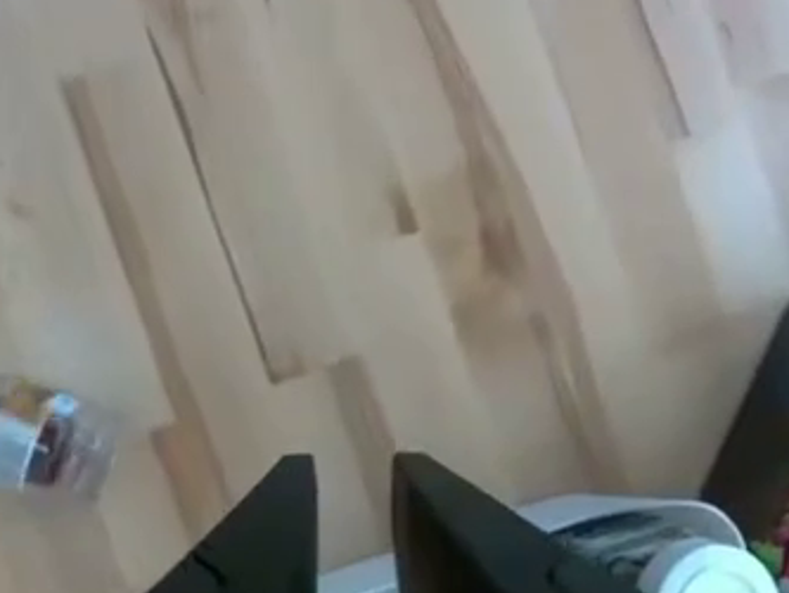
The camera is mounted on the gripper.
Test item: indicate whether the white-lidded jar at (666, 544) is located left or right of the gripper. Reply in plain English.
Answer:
My answer: right.
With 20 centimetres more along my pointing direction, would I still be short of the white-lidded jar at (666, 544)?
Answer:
no
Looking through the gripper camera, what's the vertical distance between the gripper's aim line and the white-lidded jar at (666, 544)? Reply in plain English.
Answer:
Shift 9.1 centimetres down to line up.
